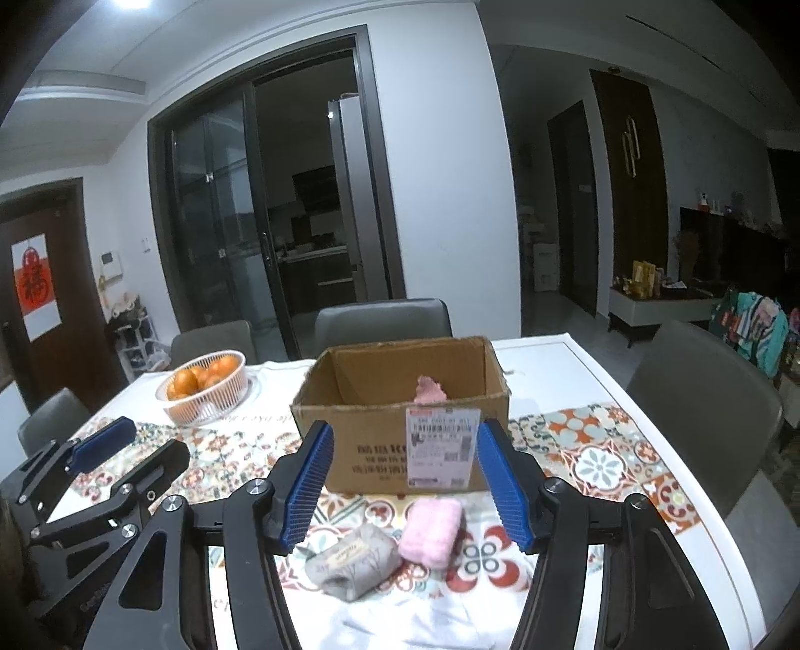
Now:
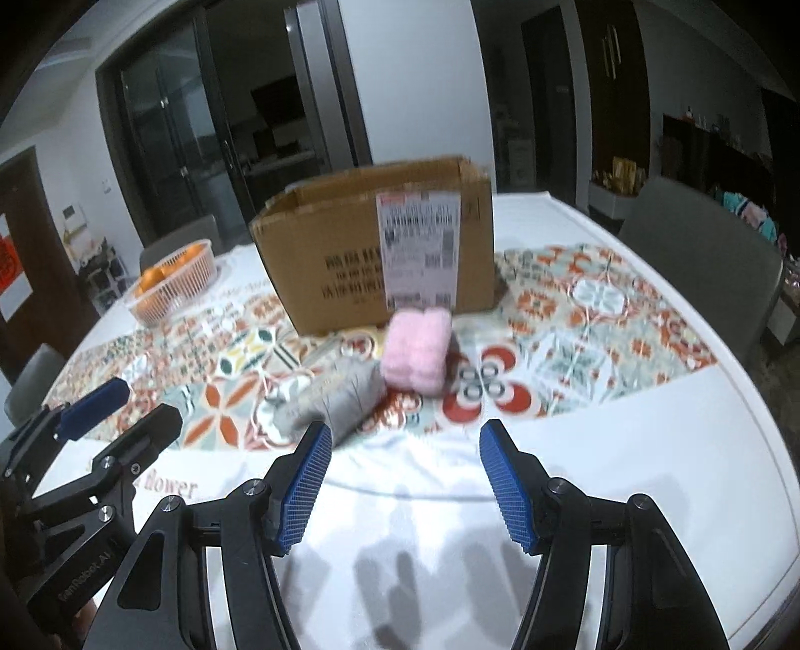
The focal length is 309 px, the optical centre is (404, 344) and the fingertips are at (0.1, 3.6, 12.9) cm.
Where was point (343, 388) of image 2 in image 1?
[367, 561]
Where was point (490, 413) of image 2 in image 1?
[483, 586]
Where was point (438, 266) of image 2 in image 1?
[455, 460]
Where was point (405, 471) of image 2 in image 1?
[411, 625]
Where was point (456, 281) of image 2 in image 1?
[470, 470]
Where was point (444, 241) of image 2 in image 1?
[463, 444]
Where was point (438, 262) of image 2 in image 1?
[456, 457]
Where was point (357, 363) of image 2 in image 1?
[379, 536]
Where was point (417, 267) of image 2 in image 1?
[437, 461]
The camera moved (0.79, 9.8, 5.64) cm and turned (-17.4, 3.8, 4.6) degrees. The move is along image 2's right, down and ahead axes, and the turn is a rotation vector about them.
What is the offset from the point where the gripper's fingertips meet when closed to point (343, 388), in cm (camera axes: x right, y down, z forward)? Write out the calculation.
Same point in image 1: (367, 561)
Lens distortion: too large to triangulate
Depth ≈ 23.6 cm
Right of the camera = (x − centre x) × depth ÷ focal length = (343 − 404) × 23.6 ÷ 309 = -4.7 cm
Down from the camera = (y − centre y) × depth ÷ focal length = (388 − 344) × 23.6 ÷ 309 = 3.4 cm
From the fingertips = (right, down, depth) − fingertips = (-4.7, 3.4, 23.6) − (0.1, 3.6, 12.9) = (-4.8, -0.2, 10.7) cm
Would closing now pinch that exact spot? no
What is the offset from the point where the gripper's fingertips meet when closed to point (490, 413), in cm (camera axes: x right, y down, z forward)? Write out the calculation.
Same point in image 1: (483, 586)
Lens distortion: too large to triangulate
Depth ≈ 23.9 cm
Right of the camera ≈ 6.9 cm
Down from the camera ≈ 5.5 cm
From the fingertips = (right, down, depth) − fingertips = (6.9, 5.5, 23.9) − (0.1, 3.6, 12.9) = (6.8, 1.9, 11.0) cm
Would closing now pinch that exact spot? no
